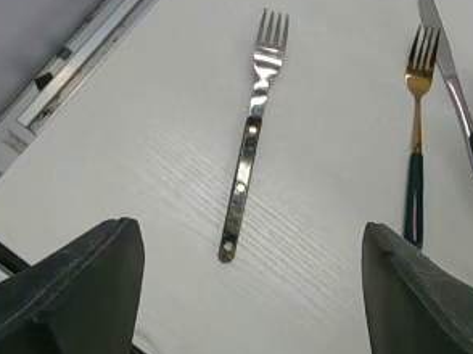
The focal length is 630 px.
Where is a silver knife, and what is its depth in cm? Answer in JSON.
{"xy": [428, 10], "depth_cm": 55.4}
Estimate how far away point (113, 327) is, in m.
0.12
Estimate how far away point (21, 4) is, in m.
0.45
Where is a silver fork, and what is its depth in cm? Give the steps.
Position in the image: (267, 58)
Endpoints: (229, 261), (276, 13)
Size in the image = √((276 - 229)² + (261 - 13)²) = 252 px
True size ≈ 21.1 cm
Distance from the camera = focal length × true size / size in the image = 630 × 21.1 / 252 = 52.8 cm
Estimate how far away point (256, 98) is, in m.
0.51
